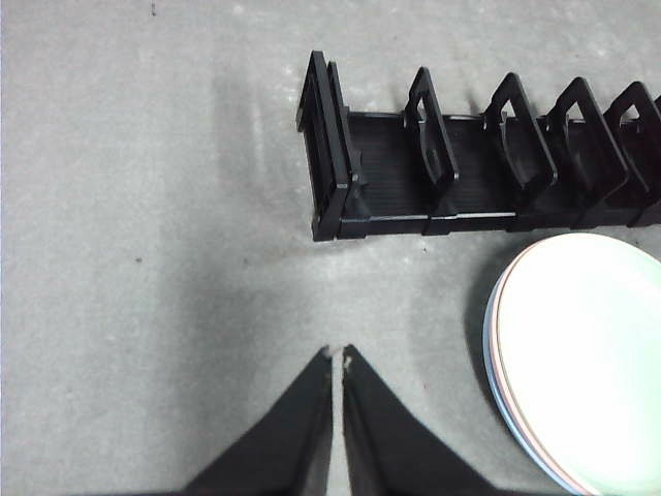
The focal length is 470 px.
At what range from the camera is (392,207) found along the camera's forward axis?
390 millimetres

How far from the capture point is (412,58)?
48.0 centimetres

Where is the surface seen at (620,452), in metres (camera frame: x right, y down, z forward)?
(0.207, 0.150, 0.345)

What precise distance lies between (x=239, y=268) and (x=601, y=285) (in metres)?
0.303

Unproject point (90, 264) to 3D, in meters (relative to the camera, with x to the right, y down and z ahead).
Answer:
(-0.169, 0.010, 0.321)

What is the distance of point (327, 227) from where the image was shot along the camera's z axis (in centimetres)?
35.2

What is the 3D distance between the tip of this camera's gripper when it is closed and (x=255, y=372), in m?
0.206

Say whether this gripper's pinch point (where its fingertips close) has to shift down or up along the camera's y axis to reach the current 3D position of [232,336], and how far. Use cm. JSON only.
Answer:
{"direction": "down", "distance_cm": 3.0}

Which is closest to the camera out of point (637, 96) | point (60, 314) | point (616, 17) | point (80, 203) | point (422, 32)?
point (60, 314)

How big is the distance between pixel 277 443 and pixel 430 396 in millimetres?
275

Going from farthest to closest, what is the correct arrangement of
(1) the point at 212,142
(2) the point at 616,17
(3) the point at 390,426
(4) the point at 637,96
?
(2) the point at 616,17 > (4) the point at 637,96 > (1) the point at 212,142 > (3) the point at 390,426

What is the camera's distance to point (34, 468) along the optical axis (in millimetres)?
266

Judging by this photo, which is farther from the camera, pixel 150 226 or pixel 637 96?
pixel 637 96

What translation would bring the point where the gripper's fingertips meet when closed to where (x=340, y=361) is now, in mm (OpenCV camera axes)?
(0, 50, 207)

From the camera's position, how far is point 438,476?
0.069 m

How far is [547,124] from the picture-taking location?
0.450m

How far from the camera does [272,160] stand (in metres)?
0.389

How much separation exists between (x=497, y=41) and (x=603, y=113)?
0.139 m

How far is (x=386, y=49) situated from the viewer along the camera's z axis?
0.478 meters

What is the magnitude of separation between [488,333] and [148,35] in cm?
38.0

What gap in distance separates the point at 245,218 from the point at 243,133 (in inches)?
3.19

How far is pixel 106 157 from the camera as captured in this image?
1.173ft

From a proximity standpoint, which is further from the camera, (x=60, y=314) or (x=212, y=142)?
(x=212, y=142)

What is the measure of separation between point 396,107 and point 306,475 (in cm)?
40.8

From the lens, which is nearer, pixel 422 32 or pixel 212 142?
pixel 212 142

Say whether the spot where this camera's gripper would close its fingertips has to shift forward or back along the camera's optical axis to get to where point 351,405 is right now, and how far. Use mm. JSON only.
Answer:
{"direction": "back", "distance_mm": 27}

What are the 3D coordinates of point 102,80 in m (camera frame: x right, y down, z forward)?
(-0.193, -0.138, 0.387)
